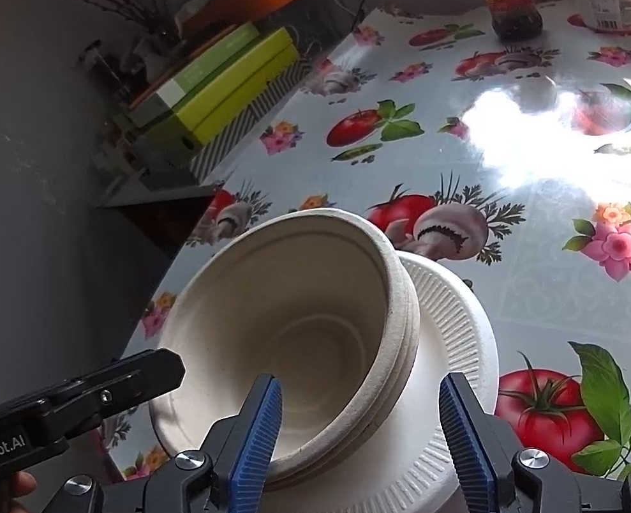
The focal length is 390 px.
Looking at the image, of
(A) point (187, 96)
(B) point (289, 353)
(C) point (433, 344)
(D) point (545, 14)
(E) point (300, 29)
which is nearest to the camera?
(C) point (433, 344)

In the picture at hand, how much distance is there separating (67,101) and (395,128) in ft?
3.401

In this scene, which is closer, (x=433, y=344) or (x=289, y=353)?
(x=433, y=344)

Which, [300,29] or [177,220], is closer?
[300,29]

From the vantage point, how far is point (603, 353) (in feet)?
0.464

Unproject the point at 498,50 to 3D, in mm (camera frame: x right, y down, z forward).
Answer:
(208, -249, 383)

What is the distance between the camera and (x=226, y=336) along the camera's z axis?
0.679 feet

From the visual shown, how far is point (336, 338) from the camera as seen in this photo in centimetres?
19.5

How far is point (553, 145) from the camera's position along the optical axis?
241 millimetres

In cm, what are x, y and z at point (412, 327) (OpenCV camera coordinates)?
(3.4, 2.5, 13.2)

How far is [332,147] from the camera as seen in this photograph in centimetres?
40.9

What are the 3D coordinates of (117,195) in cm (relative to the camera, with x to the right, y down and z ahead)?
(-53.3, -16.8, 94.9)

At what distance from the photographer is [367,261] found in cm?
16.7

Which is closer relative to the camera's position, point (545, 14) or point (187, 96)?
point (545, 14)

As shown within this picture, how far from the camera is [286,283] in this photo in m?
0.209

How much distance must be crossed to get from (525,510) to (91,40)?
52.14 inches

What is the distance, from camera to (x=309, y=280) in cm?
20.3

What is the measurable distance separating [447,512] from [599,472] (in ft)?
0.225

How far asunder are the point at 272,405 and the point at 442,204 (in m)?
0.202

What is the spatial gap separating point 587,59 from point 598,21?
9.3 centimetres

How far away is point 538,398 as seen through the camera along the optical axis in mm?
148

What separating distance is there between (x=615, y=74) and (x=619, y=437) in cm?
31.9

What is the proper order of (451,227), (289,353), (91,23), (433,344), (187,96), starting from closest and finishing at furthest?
1. (433,344)
2. (289,353)
3. (451,227)
4. (187,96)
5. (91,23)
